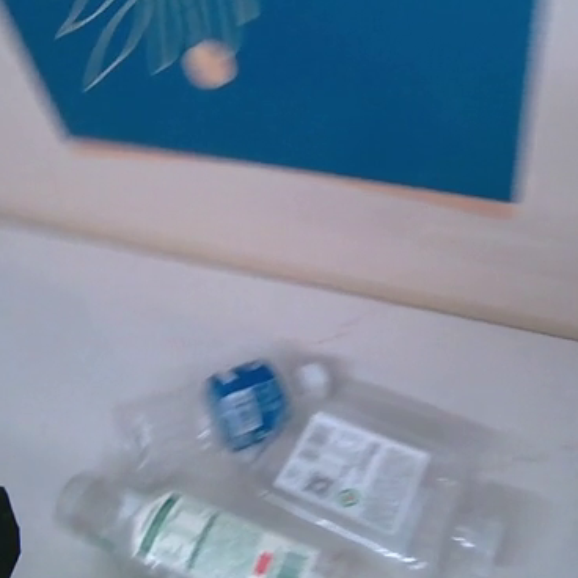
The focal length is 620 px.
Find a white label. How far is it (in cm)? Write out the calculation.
Location: (344, 467)
Opposite edges: (294, 448), (416, 496)
Apparent size = √((416 - 294)² + (496 - 448)²) = 131 px
Physical size ≈ 8.6 cm
Depth = focal length · physical size / apparent size = 620 · 8.6 / 131 = 40.7 cm
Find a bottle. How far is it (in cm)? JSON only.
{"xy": [264, 577], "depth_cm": 35.2}
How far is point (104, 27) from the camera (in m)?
0.462
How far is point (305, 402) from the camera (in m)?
0.451
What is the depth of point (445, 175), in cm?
44.0
